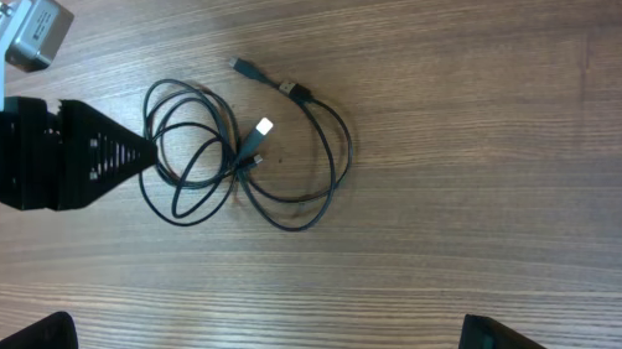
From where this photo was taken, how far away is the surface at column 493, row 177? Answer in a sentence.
The z-distance from the camera to the surface at column 493, row 177 is 375 mm.
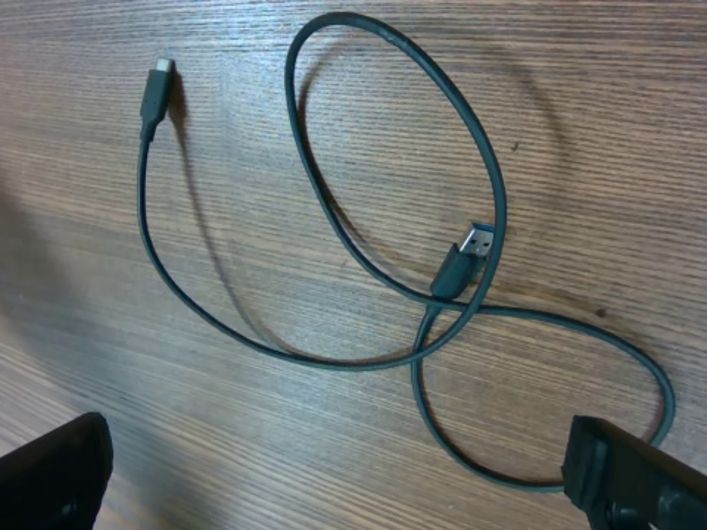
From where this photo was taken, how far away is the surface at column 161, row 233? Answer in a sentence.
The z-distance from the camera to the surface at column 161, row 233 is 266 mm.
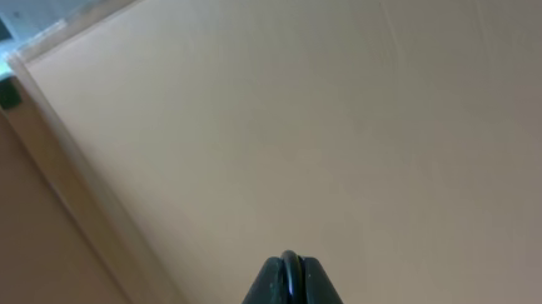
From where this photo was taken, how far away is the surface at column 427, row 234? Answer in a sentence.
The z-distance from the camera to the surface at column 427, row 234 is 576 mm.
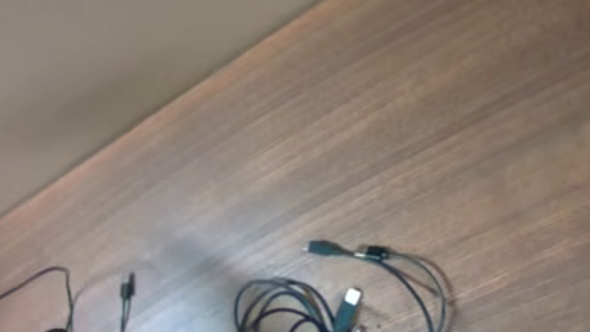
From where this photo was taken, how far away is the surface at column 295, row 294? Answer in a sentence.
The z-distance from the camera to the surface at column 295, row 294 is 576 mm.
